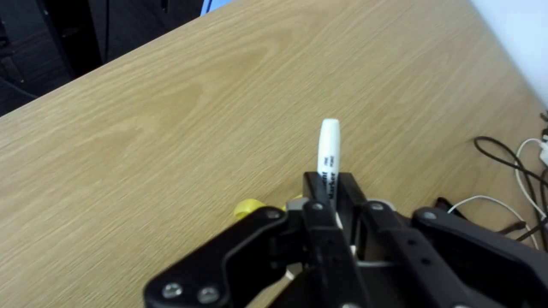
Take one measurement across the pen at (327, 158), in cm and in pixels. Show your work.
Physical span ≈ 1.1 cm
Edges: (317, 158), (339, 159)
Span in the image = √((339 − 317)² + (159 − 158)²) = 22 px
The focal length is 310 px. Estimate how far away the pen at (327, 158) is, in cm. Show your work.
Distance from the camera = focal length × physical span / span in the image = 310 × 1.1 / 22 = 15.5 cm
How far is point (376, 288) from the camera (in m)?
0.086
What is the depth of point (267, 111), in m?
0.466
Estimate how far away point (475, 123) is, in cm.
65.0
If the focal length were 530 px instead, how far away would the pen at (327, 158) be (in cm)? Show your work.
Distance from the camera = focal length × physical span / span in the image = 530 × 1.1 / 22 = 26.5 cm
